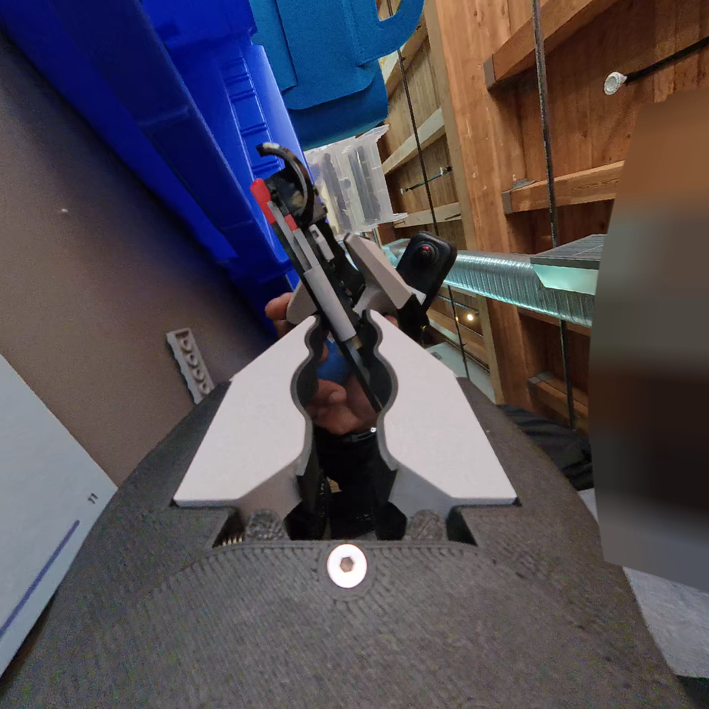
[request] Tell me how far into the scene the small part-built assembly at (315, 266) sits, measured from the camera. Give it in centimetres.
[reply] 12.7
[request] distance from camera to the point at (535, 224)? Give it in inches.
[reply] 146.4
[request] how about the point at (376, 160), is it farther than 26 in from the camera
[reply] yes
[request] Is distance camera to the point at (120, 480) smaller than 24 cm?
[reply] yes
